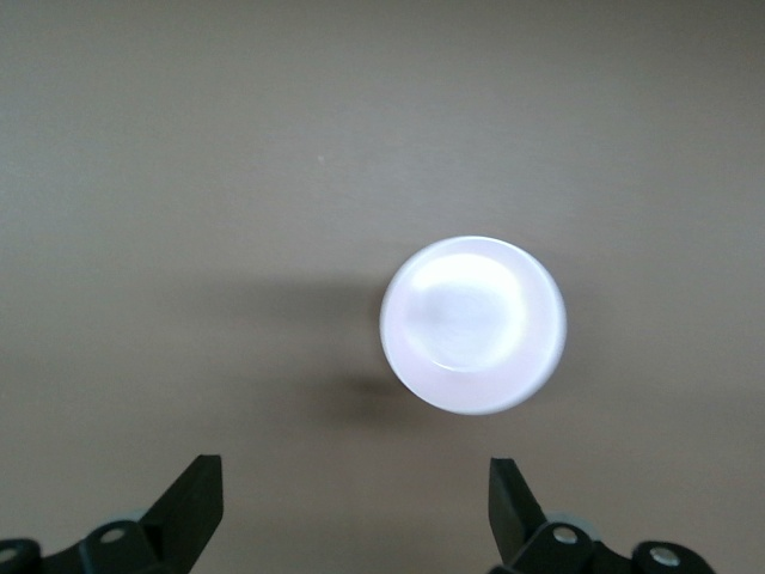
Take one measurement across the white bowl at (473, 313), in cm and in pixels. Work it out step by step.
Physical span ≈ 12.6 cm
Edges: (472, 237), (472, 414)
Span in the image = 414 − 237 = 177 px
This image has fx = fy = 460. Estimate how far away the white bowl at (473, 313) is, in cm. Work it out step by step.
Depth = focal length × physical span ÷ span in the image = 460 × 12.6 ÷ 177 = 32.7 cm
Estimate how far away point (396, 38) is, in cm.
32.9
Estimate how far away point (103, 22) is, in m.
0.333
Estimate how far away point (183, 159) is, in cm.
34.2
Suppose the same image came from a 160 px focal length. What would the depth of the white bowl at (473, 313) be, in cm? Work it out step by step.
Depth = focal length × physical span ÷ span in the image = 160 × 12.6 ÷ 177 = 11.4 cm
